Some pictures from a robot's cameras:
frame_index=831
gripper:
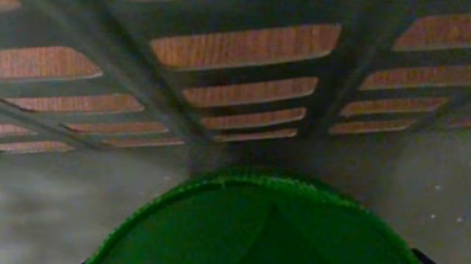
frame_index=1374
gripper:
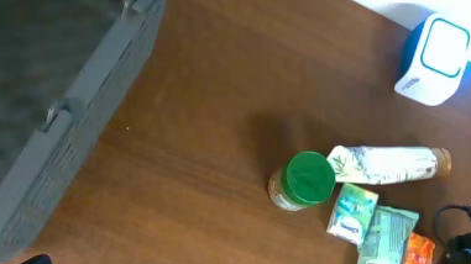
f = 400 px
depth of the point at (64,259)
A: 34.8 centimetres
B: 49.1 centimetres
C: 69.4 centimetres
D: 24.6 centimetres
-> B
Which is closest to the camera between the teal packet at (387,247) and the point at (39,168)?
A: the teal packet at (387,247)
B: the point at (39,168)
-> B
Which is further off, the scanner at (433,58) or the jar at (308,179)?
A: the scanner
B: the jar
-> A
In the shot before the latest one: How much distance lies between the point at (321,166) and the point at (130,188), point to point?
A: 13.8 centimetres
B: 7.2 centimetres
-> B
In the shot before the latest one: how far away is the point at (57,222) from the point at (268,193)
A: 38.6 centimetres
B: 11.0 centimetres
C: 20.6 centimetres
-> B
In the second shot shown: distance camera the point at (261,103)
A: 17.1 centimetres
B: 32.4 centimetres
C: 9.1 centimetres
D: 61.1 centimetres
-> D
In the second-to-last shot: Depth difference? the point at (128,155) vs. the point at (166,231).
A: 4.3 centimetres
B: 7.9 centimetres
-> B
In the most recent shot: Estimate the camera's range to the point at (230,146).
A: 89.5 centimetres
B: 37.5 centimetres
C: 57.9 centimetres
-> C
